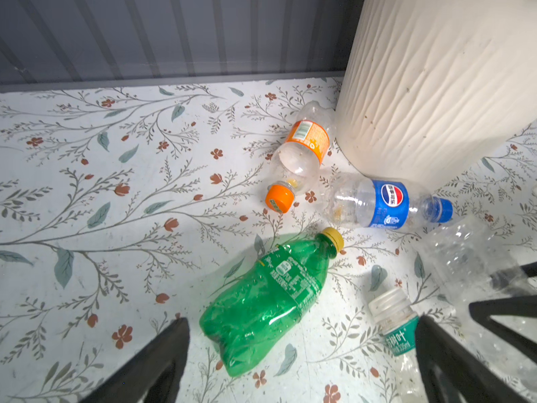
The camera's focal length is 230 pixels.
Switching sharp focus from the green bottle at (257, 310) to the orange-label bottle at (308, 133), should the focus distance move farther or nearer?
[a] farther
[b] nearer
a
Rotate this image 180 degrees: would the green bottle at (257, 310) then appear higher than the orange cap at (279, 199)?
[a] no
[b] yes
b
